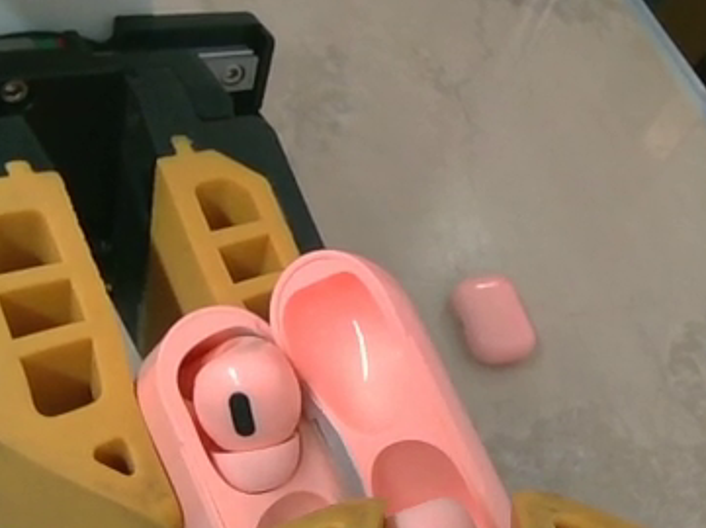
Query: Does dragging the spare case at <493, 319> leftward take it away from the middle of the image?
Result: no
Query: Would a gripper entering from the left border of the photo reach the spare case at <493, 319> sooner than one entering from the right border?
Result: no
